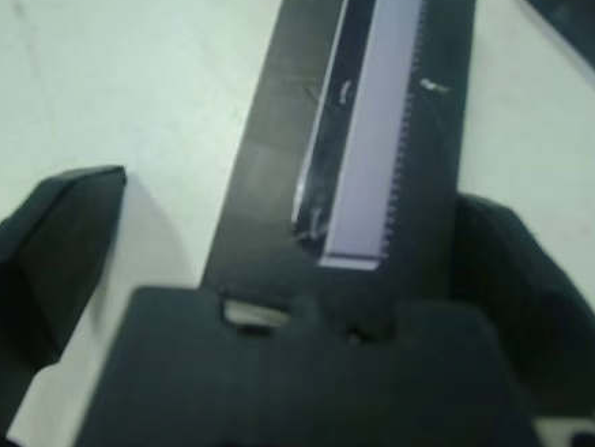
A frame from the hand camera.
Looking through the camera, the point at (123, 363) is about 4.7 cm away.
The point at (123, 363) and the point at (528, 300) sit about 6.7 cm from each other.
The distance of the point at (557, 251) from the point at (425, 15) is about 7.9 cm.
